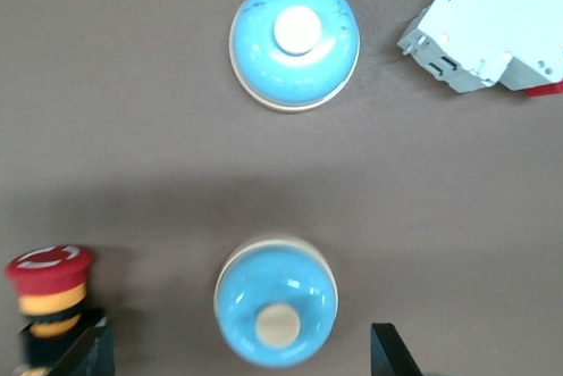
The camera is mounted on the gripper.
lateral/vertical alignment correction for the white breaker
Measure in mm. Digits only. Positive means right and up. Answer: 117, 122
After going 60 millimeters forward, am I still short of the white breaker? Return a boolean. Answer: false
